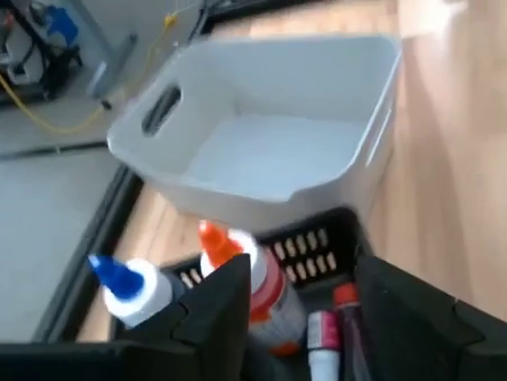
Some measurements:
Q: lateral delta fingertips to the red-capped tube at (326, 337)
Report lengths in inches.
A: right by 0.8
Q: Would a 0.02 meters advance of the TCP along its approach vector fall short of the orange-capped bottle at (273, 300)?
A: Yep.
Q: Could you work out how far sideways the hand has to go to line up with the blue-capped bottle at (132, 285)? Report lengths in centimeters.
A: left by 7.2
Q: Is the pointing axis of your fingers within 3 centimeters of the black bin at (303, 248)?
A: Nope.
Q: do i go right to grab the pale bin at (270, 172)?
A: Nope.
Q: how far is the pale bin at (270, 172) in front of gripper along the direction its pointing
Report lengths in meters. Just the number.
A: 0.216
